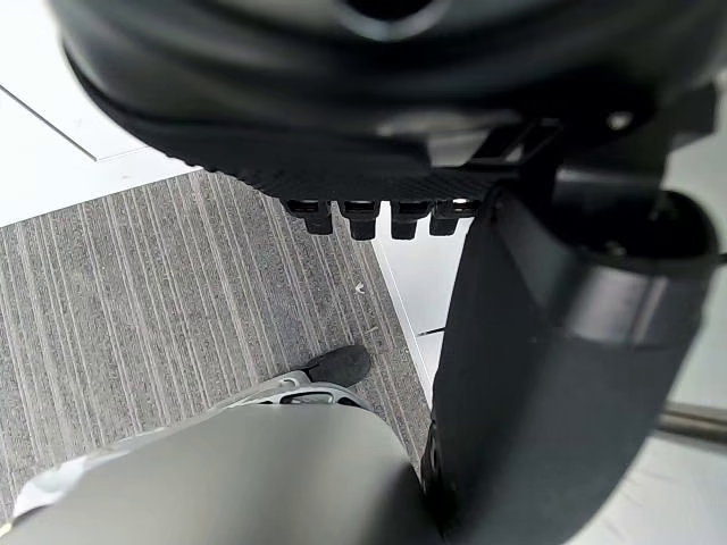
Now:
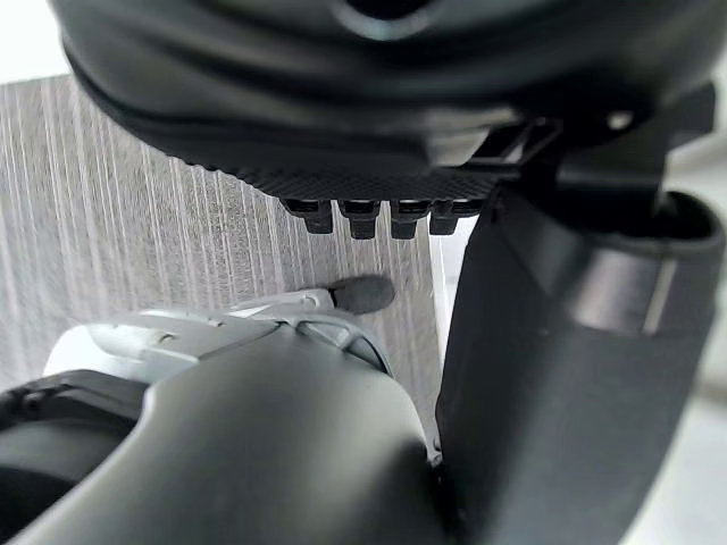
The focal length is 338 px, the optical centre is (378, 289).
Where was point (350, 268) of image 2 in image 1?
[321, 344]
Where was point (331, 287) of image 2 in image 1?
[305, 368]
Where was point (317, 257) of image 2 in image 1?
[287, 341]
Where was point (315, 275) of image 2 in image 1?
[287, 359]
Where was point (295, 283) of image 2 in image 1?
[269, 372]
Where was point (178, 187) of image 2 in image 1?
[139, 305]
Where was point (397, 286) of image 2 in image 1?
[371, 351]
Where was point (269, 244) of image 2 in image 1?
[237, 340]
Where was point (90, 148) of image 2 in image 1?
[47, 286]
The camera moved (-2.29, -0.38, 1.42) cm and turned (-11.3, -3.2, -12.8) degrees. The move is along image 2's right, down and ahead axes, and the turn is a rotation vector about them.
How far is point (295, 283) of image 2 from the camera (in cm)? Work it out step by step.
In image 1: (269, 372)
Lens distortion: small
With the camera's turn undone = (269, 372) rotated by (11.3, 3.2, 12.8) degrees = (284, 281)
Disparity in x = 284 - 295 = -11 px
Pixels from centre = 284 - 378 = -94 px
Depth = (focal length * move right - pixels from centre * move ahead) / disparity = (338 * (-2.29) - (-94) * 1.42) / (-11) = (-774.02 - (-133.48)) / (-11) = -640.54 / (-11) = 58.2 cm
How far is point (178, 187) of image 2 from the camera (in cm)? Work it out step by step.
In image 1: (139, 305)
Lens distortion: small
With the camera's turn undone = (139, 305) rotated by (11.3, 3.2, 12.8) degrees = (170, 188)
Disparity in x = 170 - 178 = -8 px, too small to triangulate
Depth by eye ~ 56.5 cm
